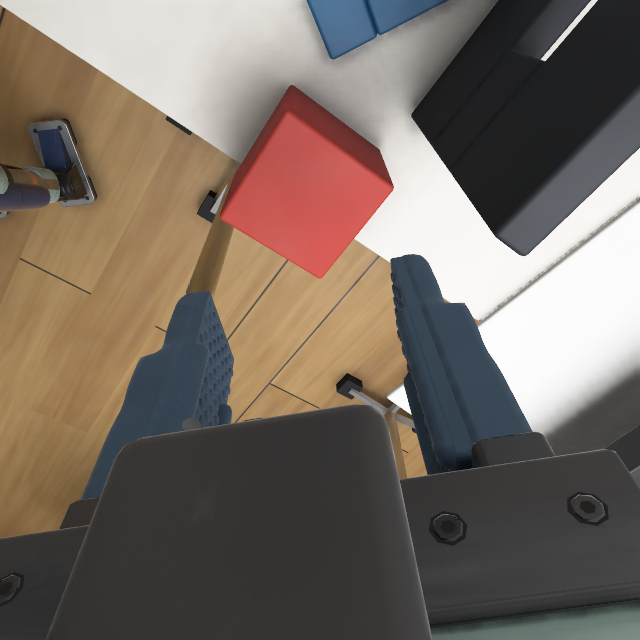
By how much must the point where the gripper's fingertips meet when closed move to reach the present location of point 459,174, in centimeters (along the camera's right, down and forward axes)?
(5.5, -5.1, 2.5)

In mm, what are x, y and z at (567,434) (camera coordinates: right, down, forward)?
(201, 93, 406)

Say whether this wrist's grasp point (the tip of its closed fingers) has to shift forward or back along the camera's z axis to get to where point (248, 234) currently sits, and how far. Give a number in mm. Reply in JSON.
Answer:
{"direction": "forward", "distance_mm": 84}

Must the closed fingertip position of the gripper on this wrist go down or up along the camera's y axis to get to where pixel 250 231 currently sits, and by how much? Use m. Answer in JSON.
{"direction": "up", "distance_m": 0.040}

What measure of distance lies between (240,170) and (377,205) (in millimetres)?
77

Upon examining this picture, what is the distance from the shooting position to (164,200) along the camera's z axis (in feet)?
3.350

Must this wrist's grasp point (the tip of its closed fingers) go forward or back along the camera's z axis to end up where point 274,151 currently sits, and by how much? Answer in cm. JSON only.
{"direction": "forward", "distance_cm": 6.1}

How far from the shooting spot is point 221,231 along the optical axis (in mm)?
646

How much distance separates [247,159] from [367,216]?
0.071 m

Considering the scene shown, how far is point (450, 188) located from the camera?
292mm

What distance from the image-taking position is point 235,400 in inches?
52.81

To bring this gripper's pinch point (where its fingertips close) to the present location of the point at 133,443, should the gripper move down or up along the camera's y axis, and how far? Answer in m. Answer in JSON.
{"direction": "down", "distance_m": 0.017}

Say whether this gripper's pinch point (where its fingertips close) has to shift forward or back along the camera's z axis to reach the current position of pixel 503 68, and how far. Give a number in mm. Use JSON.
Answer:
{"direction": "forward", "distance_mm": 38}

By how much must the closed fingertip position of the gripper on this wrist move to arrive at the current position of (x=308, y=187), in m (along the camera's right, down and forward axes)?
(-0.001, -0.058, 0.071)

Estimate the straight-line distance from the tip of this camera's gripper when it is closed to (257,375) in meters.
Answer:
1.154

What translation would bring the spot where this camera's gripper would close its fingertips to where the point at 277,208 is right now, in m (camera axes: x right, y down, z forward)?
(-0.016, -0.049, 0.076)

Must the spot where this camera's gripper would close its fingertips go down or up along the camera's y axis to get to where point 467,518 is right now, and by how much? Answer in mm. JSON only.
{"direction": "down", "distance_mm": 29}

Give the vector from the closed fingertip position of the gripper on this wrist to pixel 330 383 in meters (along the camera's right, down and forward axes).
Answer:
(0.031, 0.169, 1.154)

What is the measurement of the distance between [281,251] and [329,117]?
0.073m

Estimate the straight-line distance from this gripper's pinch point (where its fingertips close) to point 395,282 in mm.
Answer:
31
